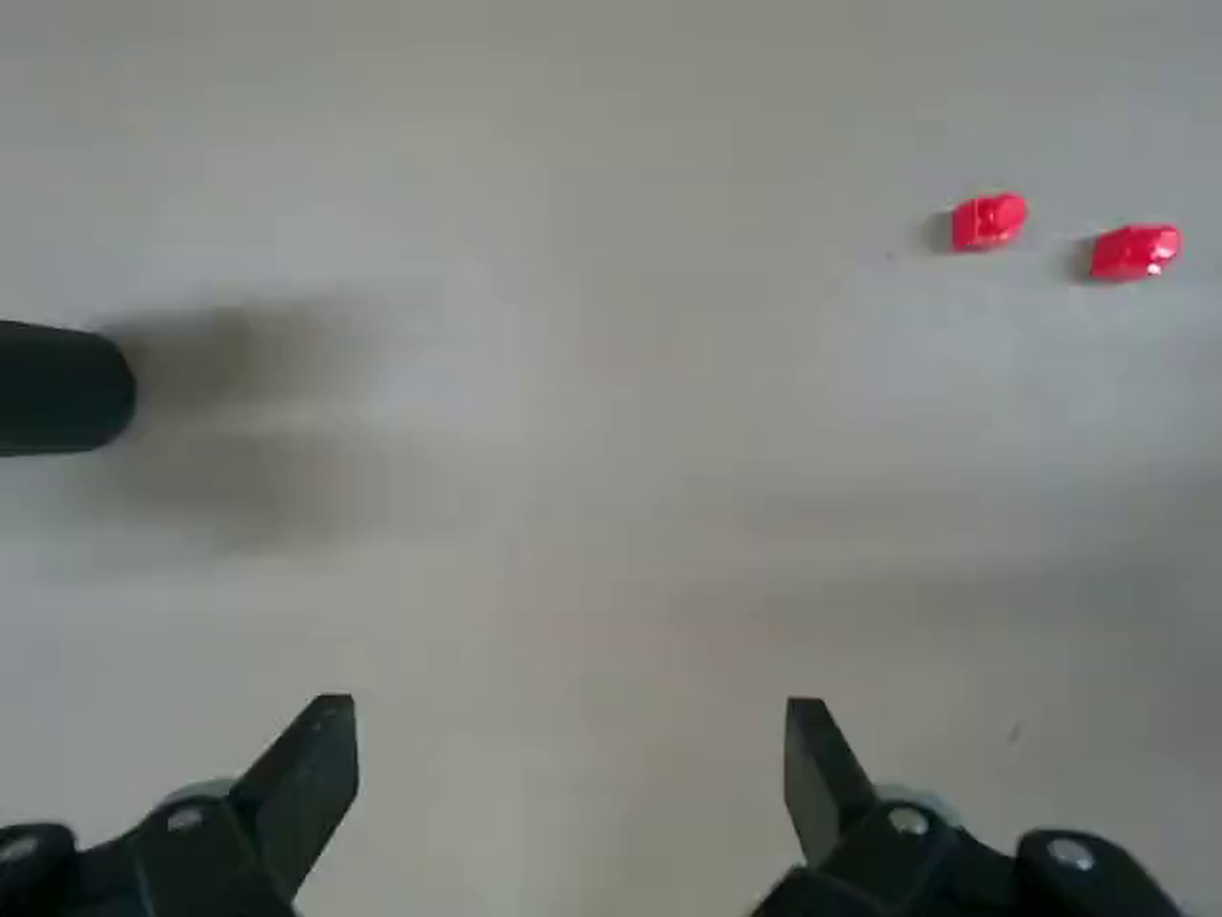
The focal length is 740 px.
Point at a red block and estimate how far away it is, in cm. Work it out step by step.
Position in the image: (1131, 253)
Edge pixels: (1135, 224), (1135, 277)
Span in pixels = 277 - 224 = 53 px
Actual span: about 3.9 cm
Distance from the camera = focal length * actual span / span in pixels = 740 * 3.9 / 53 = 54.5 cm
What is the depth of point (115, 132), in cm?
57.8
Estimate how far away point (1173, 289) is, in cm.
58.0
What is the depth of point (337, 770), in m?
0.14
